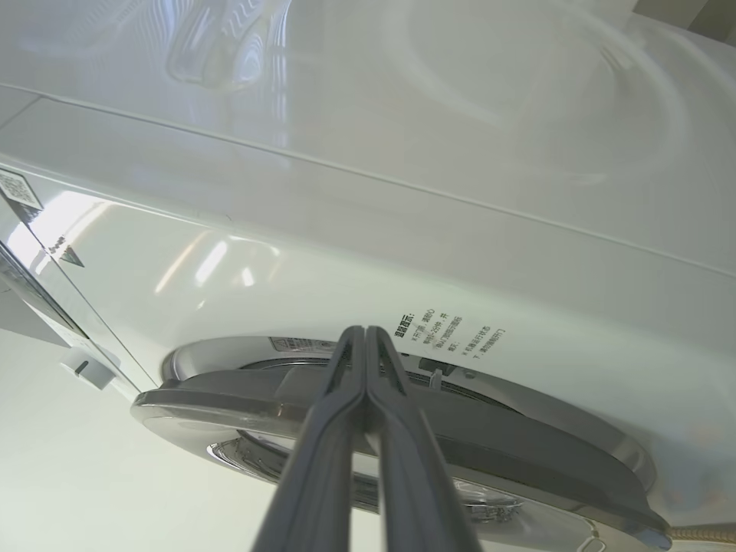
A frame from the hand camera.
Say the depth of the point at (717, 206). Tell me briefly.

Somewhere near 0.192 m.

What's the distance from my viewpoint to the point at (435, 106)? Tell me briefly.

About 0.200 m from the camera.

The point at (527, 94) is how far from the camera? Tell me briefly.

Roughly 0.222 m.

